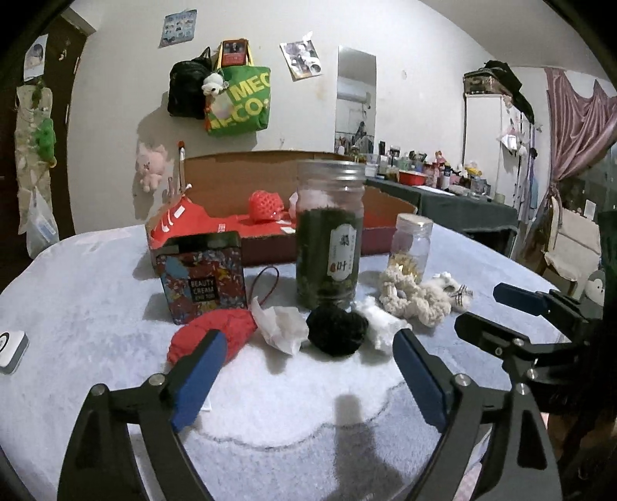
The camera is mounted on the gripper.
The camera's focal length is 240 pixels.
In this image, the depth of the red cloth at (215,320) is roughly 0.143 m.
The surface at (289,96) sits 1.109 m from the camera.
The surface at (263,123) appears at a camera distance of 1.014 m.
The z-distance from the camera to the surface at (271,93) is 1.070 m.
